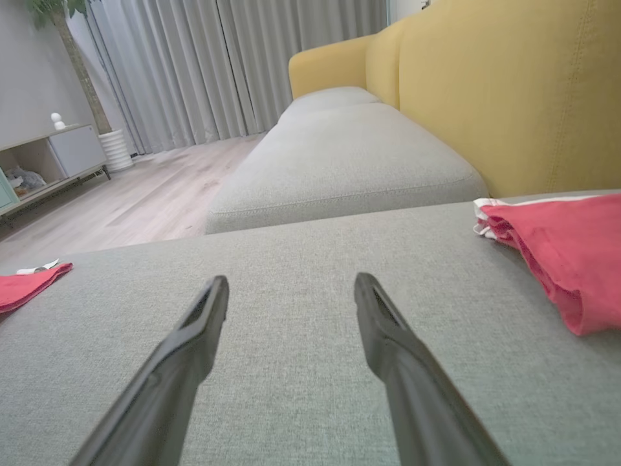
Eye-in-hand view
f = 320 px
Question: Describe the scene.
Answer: A gripper is over a grey cushioned surface with red fabric lying at the left and right. Behind it is a sofa with grey seats and a yellow backrest. Grey curtains, a potted plant and a low cabinet stand in the background on a light wood floor.

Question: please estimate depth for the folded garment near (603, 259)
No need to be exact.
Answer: The distance between the camera and the folded garment near (603, 259) comes out to 199 millimeters.

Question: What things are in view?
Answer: Sofa, red cloths, curtains, cabinet, potted plant, gripper fingers

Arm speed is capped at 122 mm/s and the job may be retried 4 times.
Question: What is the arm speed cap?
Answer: The arm speed is capped at 122 mm/s.

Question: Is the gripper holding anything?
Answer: No, the gripper's fingers are open with nothing between them.

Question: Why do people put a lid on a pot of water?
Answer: A lid traps heat, so the water boils faster.

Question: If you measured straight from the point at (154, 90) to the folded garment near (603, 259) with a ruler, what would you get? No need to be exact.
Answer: From the point at (154, 90) to the folded garment near (603, 259) it is 4110 millimeters.

